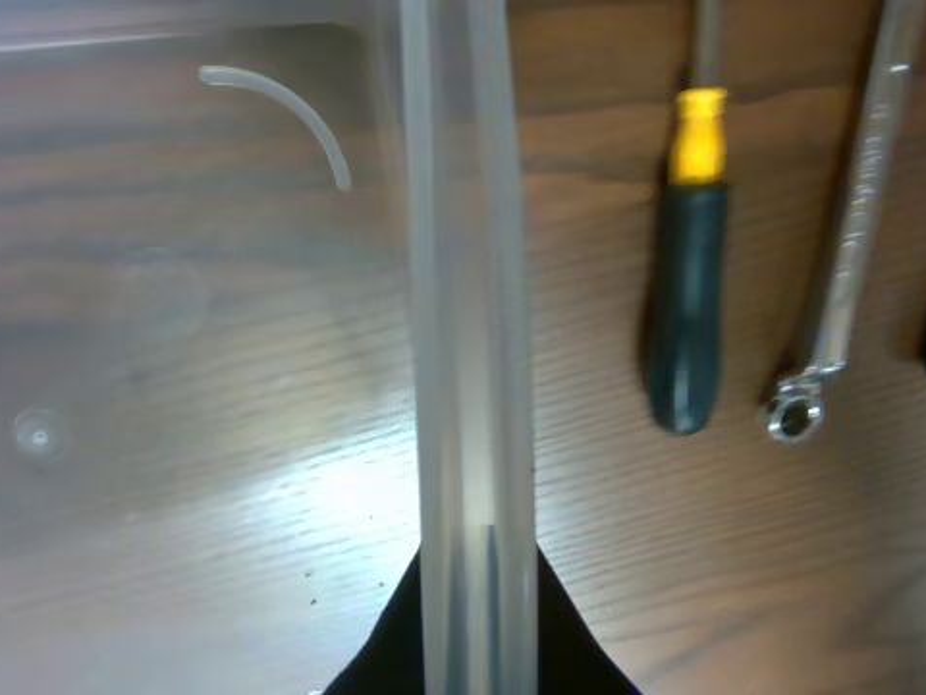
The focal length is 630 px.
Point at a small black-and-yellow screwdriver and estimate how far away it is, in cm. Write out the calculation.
Location: (693, 209)
Opposite edges: (656, 215), (725, 218)
Size in pixels = √((725 - 656)² + (218 - 215)²) = 69 px
Real size ≈ 1.9 cm
Distance from the camera = focal length · real size / size in pixels = 630 · 1.9 / 69 = 17.3 cm
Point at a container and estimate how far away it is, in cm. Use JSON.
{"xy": [161, 408], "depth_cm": 17.5}
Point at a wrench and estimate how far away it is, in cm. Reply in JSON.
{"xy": [795, 404], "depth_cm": 21.0}
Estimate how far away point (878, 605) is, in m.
0.268
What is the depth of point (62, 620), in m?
0.196
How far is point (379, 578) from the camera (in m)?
0.212
